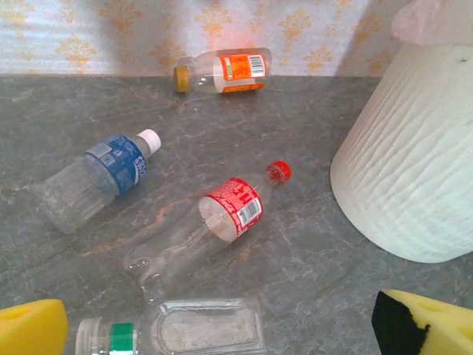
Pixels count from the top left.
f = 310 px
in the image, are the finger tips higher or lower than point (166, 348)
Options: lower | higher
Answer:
higher
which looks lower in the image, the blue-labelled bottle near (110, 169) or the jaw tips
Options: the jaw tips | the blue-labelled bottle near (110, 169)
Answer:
the jaw tips
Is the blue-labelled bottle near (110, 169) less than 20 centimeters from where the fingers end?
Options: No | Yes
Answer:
No
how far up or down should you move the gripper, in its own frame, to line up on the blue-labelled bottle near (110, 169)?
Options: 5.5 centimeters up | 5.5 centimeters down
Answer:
5.5 centimeters down
